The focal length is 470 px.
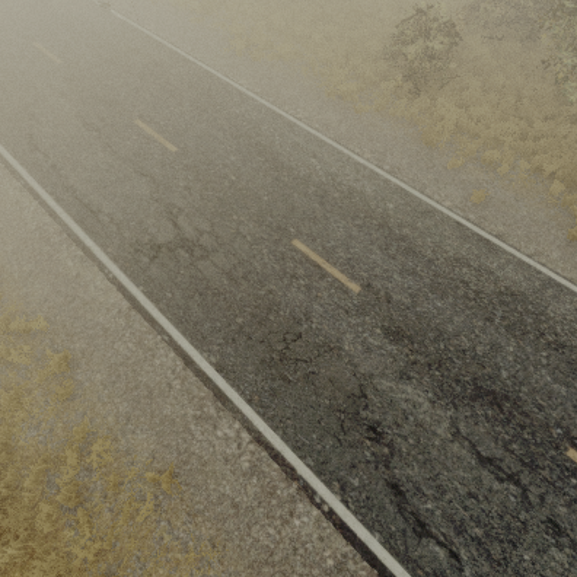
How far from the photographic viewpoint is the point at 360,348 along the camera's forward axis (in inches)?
396

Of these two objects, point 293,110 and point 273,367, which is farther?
point 293,110

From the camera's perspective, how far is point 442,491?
841 centimetres

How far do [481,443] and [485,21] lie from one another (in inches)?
661

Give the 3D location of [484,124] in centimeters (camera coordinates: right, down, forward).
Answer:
(637, -535, 1438)

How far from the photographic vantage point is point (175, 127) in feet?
48.7

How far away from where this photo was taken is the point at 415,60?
14812 millimetres

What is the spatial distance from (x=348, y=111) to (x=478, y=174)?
16.0 ft

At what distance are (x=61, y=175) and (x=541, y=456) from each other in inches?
556

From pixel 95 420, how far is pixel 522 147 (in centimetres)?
1363

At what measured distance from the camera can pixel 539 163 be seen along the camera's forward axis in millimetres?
12920

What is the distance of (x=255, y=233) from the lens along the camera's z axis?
12087 mm

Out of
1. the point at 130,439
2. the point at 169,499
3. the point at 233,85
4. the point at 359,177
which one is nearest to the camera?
the point at 169,499

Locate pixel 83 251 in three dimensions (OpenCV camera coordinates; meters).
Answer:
(-5.28, -1.02, 12.48)

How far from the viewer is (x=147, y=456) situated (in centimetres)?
947

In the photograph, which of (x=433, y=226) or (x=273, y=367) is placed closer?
(x=273, y=367)

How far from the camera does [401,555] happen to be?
8014 millimetres

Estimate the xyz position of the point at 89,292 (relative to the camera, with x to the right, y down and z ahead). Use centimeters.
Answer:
(-482, 3, 1180)

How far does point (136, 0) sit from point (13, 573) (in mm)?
21737

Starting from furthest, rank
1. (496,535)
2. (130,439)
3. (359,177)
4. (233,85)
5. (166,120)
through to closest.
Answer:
(233,85) > (166,120) > (359,177) > (130,439) > (496,535)

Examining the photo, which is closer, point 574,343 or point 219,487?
point 219,487

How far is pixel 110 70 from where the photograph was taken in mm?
17022

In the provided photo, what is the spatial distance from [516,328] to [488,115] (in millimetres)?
7781
